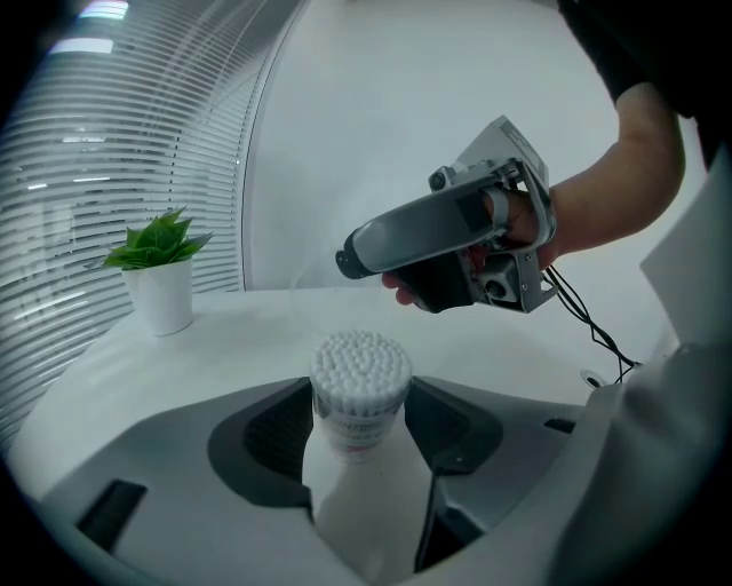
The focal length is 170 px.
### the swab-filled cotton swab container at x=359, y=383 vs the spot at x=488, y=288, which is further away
spot at x=488, y=288

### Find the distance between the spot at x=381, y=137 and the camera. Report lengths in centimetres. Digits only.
49.0

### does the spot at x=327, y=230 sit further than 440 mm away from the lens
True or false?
true

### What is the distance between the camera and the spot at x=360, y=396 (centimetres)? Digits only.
7.3

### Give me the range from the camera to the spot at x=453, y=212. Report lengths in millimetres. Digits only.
78

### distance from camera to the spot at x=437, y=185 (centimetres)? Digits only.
13.5

